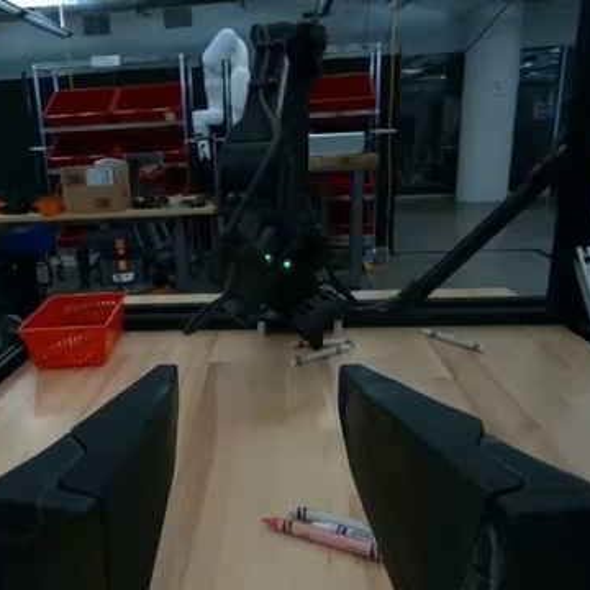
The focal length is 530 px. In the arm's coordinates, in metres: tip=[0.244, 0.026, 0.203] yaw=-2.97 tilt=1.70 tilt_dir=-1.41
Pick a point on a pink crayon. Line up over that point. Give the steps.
Pink crayon: pixel (300, 530)
Where the gripper would land: below the image
Error right in the image ≈ 0.032 m
Error up in the image ≈ 0.221 m
Image right, in the arm's axes = (cos(yaw), sin(yaw)) = (cos(-2.97), sin(-2.97)) = (-0.985, -0.171)
Image up, in the arm's axes = (-sin(yaw), cos(yaw)) = (0.171, -0.985)
Move = error right × image right + error up × image up = 0.032 × (-0.985, -0.171) + 0.221 × (0.171, -0.985) = (0.006, -0.223) m
New position = tip + move = (0.244, 0.026) + (0.006, -0.223) = (0.250, -0.197) m
Distance to move = √(0.006² + (-0.223)²) = 0.223 m
Lined up to begin with (within 0.02 m)? 0.223 ≥ 0.02, so no
